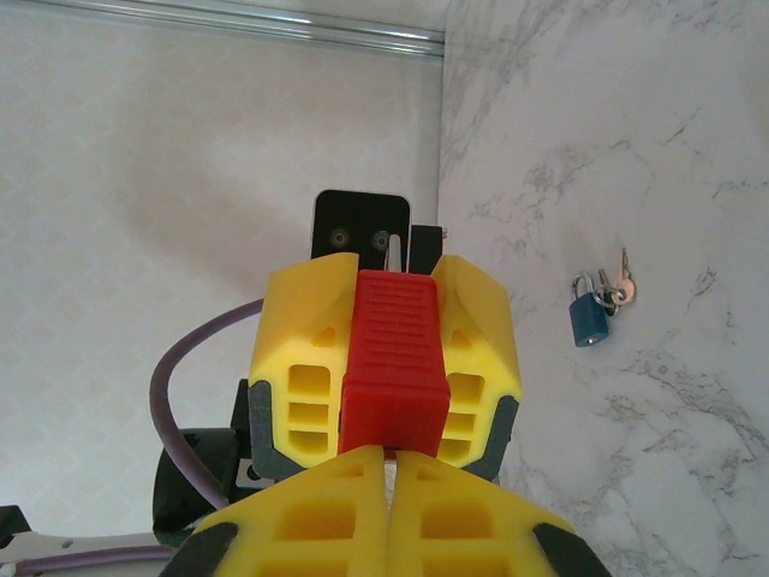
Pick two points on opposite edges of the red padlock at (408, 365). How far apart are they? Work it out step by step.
Real size ≈ 1.9 cm
Edges: (347, 361), (443, 368)
Apparent size = √((443 - 347)² + (368 - 361)²) = 96 px
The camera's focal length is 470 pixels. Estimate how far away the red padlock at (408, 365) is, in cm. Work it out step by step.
Distance = focal length × real size / apparent size = 470 × 1.9 / 96 = 9.3 cm
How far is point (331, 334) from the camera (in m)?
0.11
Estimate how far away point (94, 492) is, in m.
0.63
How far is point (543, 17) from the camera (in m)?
0.36
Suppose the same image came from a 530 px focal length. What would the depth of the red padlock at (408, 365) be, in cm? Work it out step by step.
Distance = focal length × real size / apparent size = 530 × 1.9 / 96 = 10.5 cm
